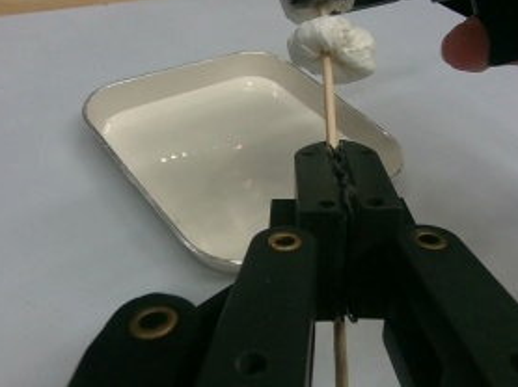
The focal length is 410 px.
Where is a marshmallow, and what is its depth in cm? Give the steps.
Position in the image: (325, 36)
Edges: (289, 50), (373, 50)
Size in the image = 373 - 289 = 84 px
Physical size: about 2.8 cm
Depth = focal length * physical size / size in the image = 410 * 2.8 / 84 = 13.7 cm
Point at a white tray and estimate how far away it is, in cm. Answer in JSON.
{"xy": [205, 123], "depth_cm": 26.1}
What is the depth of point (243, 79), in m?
0.307
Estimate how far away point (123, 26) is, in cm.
33.4
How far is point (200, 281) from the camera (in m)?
0.182
